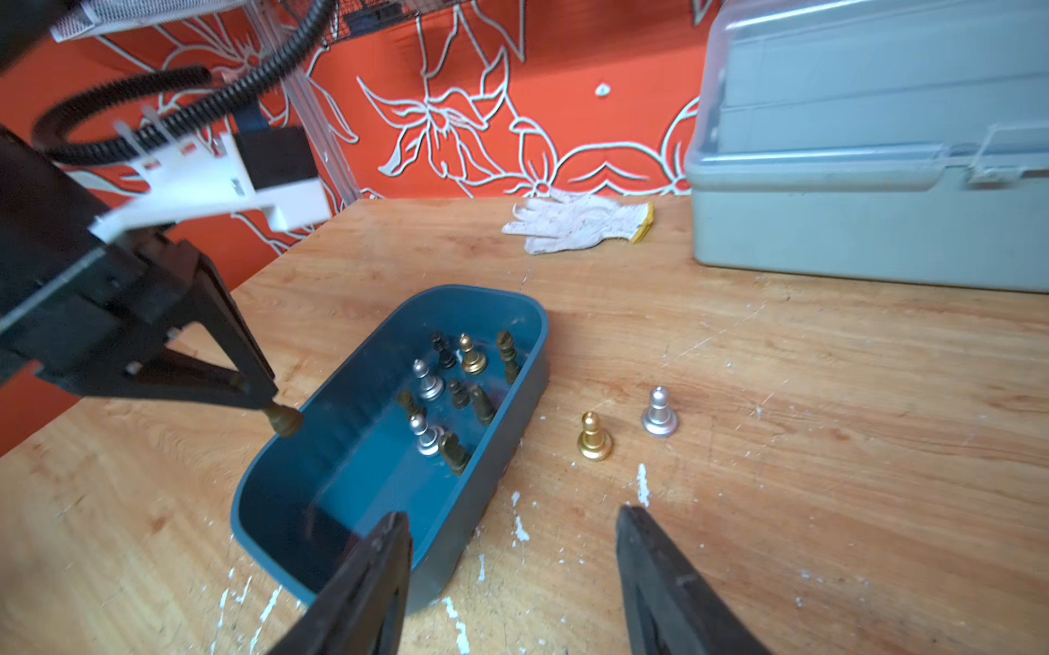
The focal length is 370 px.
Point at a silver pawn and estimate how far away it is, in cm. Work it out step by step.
Pixel: (661, 417)
Edges: (654, 435), (669, 396)
Apparent span = √((669 - 654)² + (435 - 396)²) = 42 px
Actual span ≈ 3.2 cm
Depth = focal length × actual span / apparent span = 370 × 3.2 / 42 = 28.2 cm
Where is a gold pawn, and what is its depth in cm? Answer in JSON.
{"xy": [595, 440], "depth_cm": 27.1}
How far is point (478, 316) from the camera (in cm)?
37.6
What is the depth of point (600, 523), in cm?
24.6
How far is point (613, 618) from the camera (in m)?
0.209
